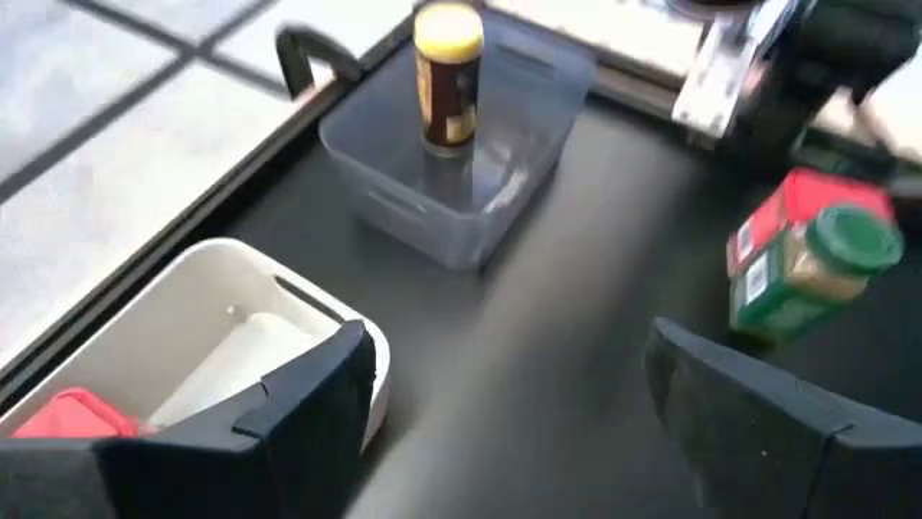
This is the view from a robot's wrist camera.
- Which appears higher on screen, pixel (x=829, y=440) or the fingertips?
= The fingertips.
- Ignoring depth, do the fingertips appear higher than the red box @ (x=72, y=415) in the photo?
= Yes.
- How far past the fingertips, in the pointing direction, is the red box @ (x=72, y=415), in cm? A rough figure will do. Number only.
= 7
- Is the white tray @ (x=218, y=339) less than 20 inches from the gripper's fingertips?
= Yes.
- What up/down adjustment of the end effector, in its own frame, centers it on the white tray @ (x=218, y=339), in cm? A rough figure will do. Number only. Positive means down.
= +10
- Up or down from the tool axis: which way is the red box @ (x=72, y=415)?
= down
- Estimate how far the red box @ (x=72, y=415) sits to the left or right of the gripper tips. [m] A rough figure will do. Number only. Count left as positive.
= +0.18
